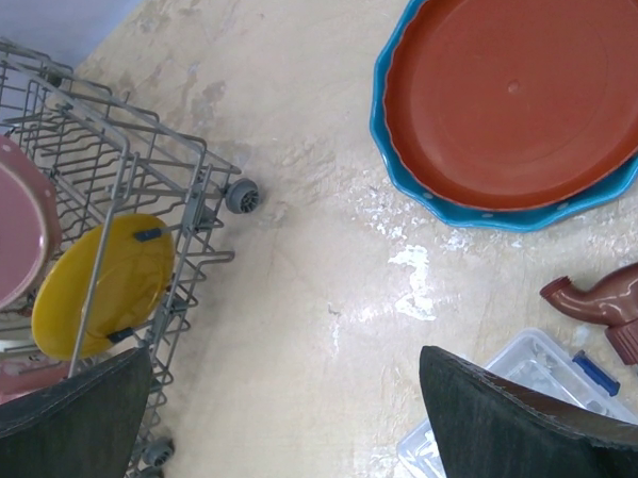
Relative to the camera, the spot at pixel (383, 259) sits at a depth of 39 centimetres.
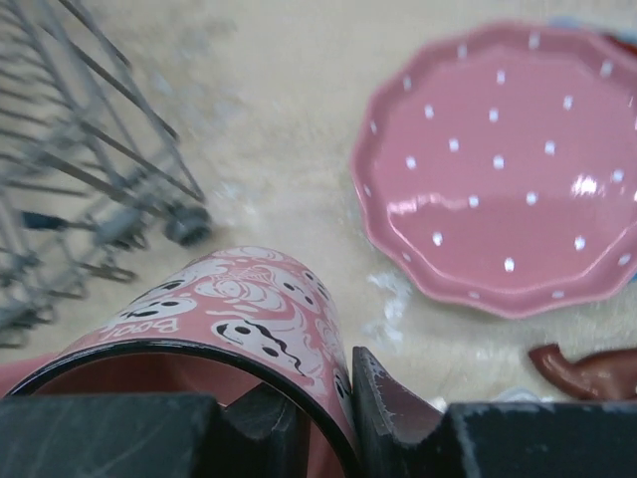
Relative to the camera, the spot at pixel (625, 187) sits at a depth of 25 centimetres.
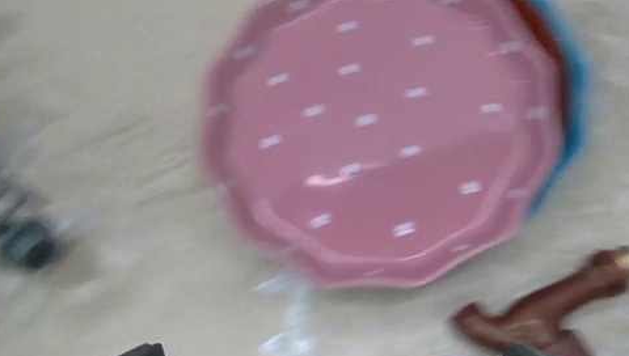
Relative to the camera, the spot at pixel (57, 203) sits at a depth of 38 centimetres.
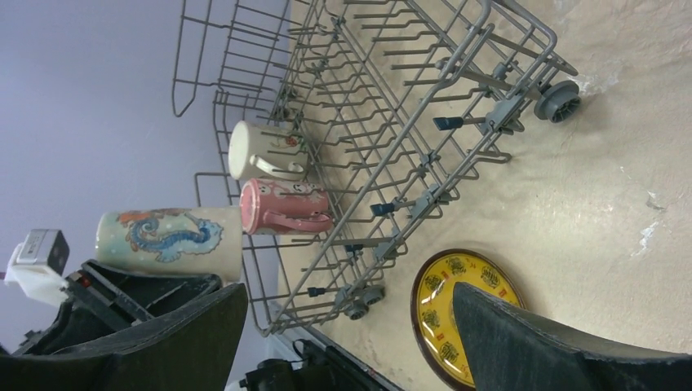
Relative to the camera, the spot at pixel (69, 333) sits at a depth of 29 centimetres.
